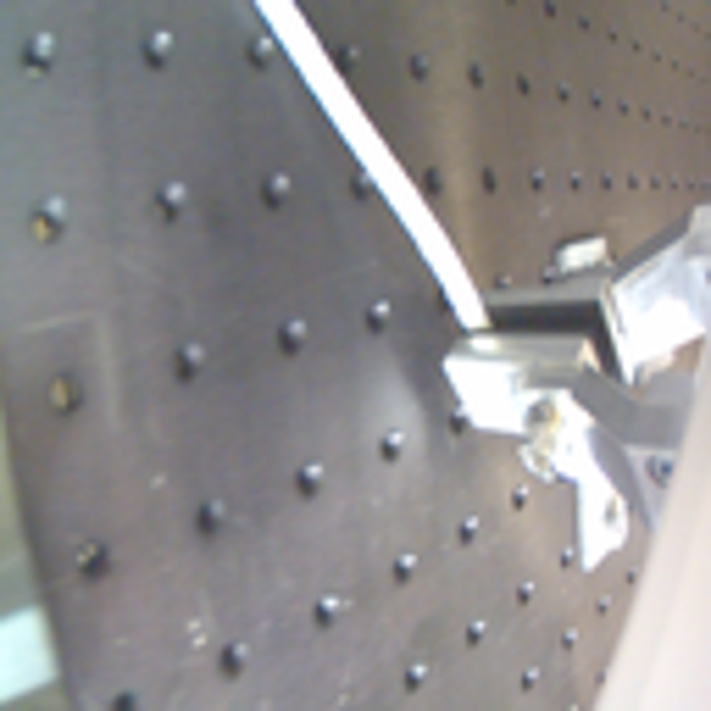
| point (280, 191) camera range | 4.9 inches. |
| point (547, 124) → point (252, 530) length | 5.4 inches. |
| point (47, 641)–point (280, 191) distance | 3.3 inches. |
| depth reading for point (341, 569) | 5.2 inches. |
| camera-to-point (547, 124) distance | 7.3 inches. |
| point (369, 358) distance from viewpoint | 5.5 inches. |
